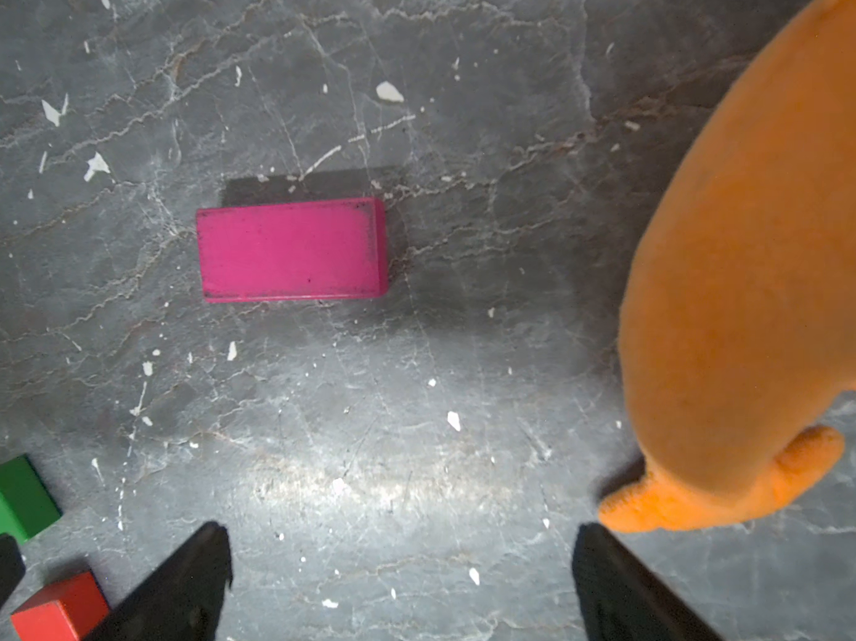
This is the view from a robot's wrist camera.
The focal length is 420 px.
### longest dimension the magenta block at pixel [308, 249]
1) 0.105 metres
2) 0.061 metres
2)

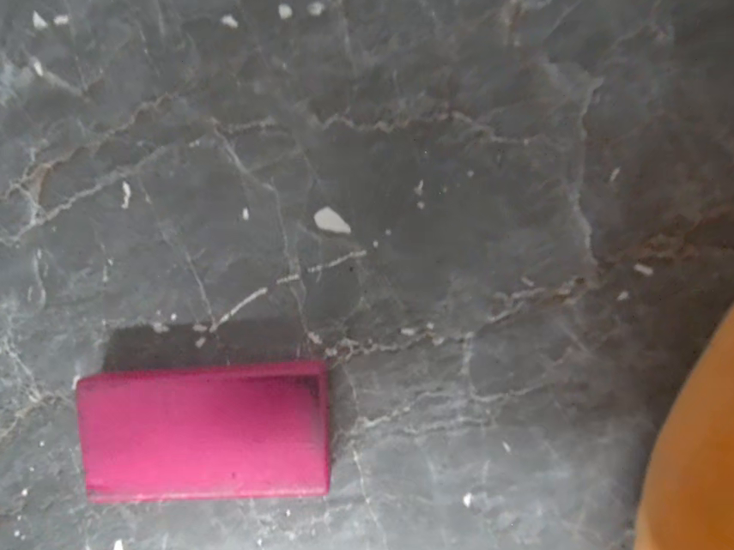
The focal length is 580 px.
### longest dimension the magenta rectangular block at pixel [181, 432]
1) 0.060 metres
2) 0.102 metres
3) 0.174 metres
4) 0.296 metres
1)

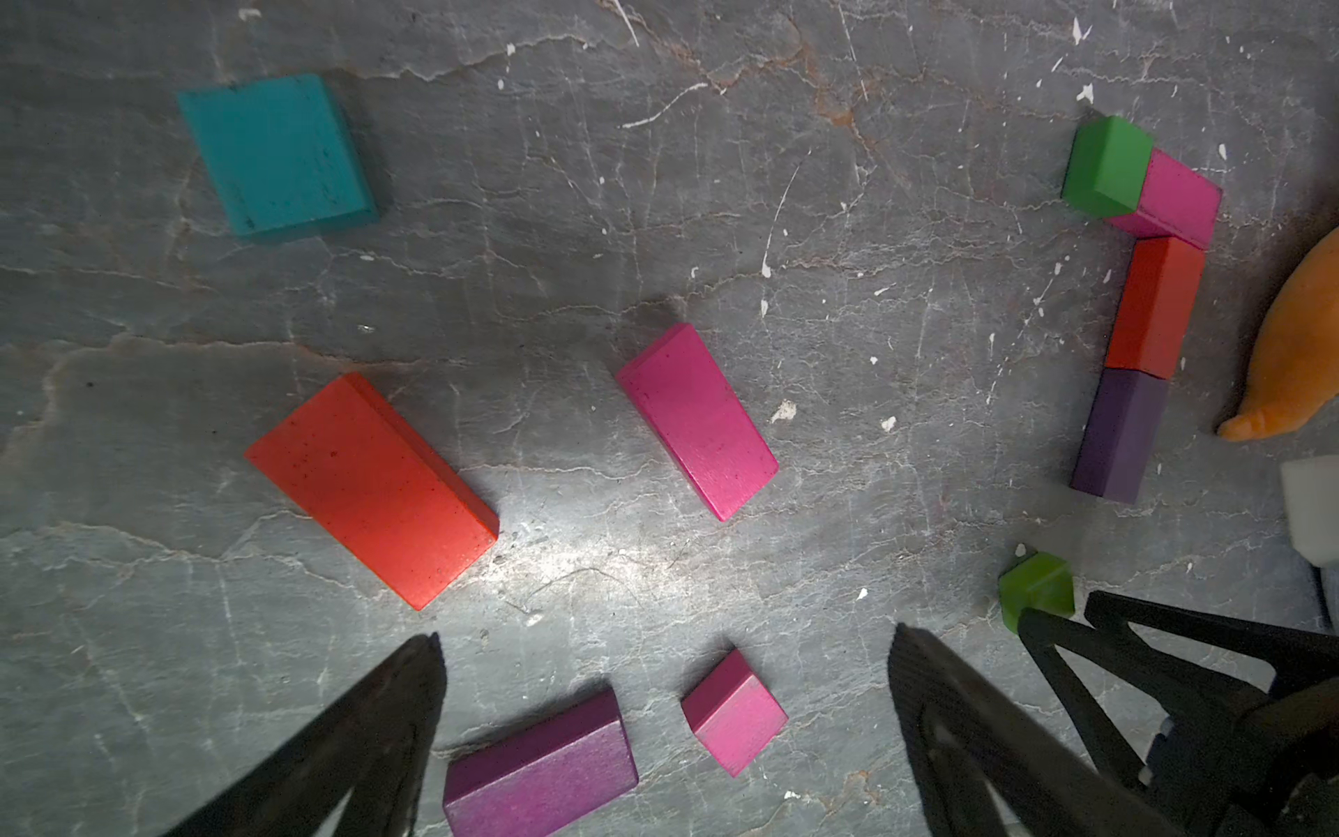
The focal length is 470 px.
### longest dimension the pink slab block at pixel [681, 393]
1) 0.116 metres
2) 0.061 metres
2)

